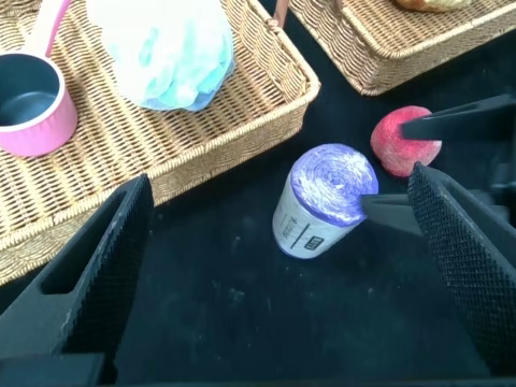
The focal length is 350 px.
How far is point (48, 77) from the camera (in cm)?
33.7
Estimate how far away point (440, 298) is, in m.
0.342
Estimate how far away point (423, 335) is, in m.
0.326
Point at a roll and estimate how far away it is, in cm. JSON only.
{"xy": [331, 176], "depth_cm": 25.1}
